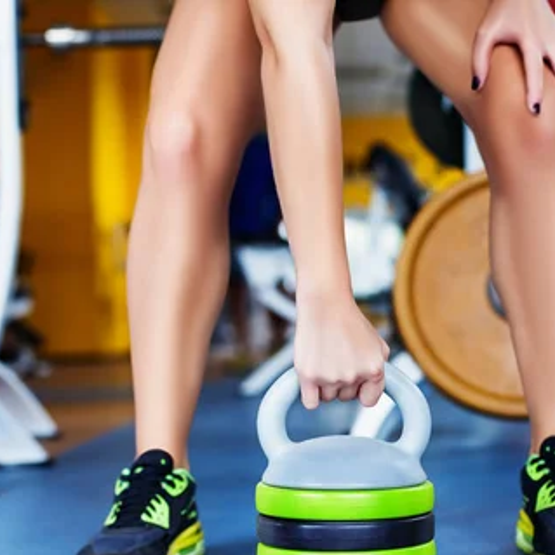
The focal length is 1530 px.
Based on this photo, what's the distance between pixel column 461, row 202 and the kettlebell at column 345, row 512 in meters? Reply in plain English.
Answer: I get 1.08 meters.
The weight plate at column 474, row 317 or the black sneaker at column 143, row 529: which one is farther away from the camera? Reply in plain English.
Answer: The weight plate is the farther one.
the depth at the black band on kettlebell at column 345, row 534 in meters? Reply in plain English.
Answer: The depth is 1.55 meters.
Please report the distance between the lens and pixel column 232, row 28. Give it in meters. Reply in plain English.
Answer: Looks like 1.84 meters.
For this image, determine the depth of the kettlebell at column 345, row 512. Give it in meters. Reply in plain English.
Answer: 1.55 meters or so.
Report the point-to-point distance between the black sneaker at column 143, row 529 and the weight plate at column 474, row 317. Give it in meters. Reply in plain English.
Answer: Around 0.92 meters.
